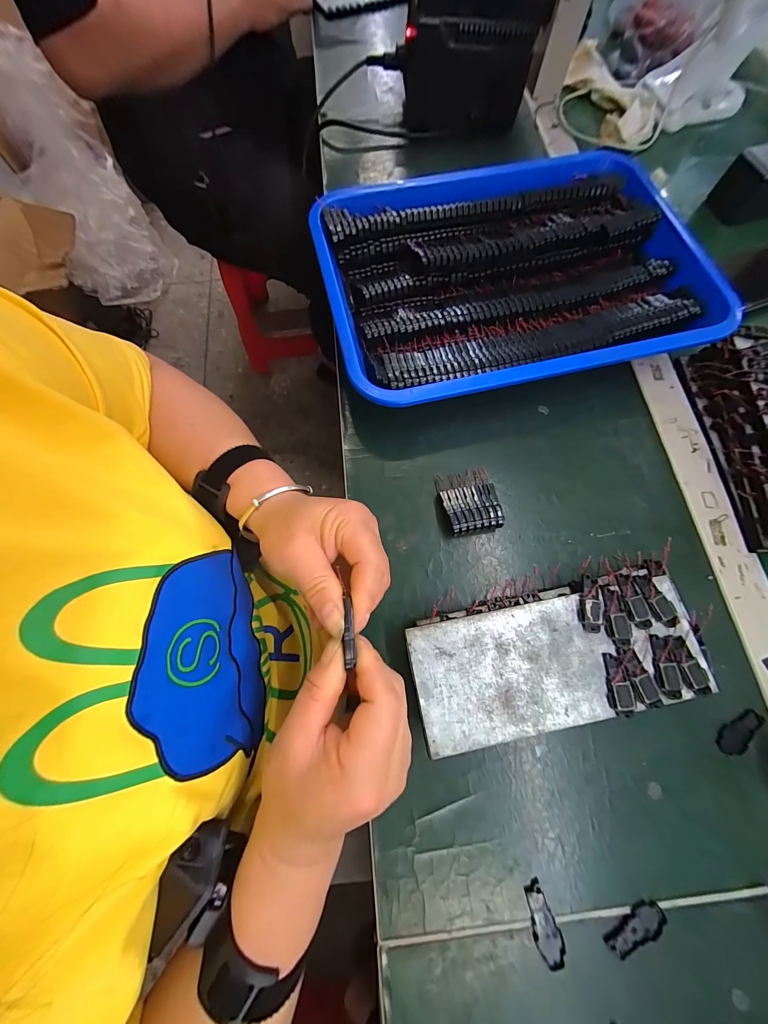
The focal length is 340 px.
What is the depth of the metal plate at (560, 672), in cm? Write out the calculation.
Endpoints: (416, 691), (693, 626)
True size: about 19.3 cm
Size in pixels = sqrt((693 - 416)^2 + (691 - 626)^2) = 285 px
Distance = focal length * true size / size in pixels = 340 * 19.3 / 285 = 23.0 cm
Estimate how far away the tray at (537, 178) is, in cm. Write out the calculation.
Endpoints: (343, 363), (731, 286)
True size: about 39.6 cm
Size in pixels = sqrt((731 - 343)^2 + (363 - 286)^2) = 396 px
Distance = focal length * true size / size in pixels = 340 * 39.6 / 396 = 34.0 cm
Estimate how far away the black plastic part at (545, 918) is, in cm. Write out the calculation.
Endpoints: (527, 884), (561, 970)
True size: about 5.7 cm
Size in pixels = sqrt((561 - 527)^2 + (970 - 884)^2) = 92 px
Distance = focal length * true size / size in pixels = 340 * 5.7 / 92 = 21.1 cm
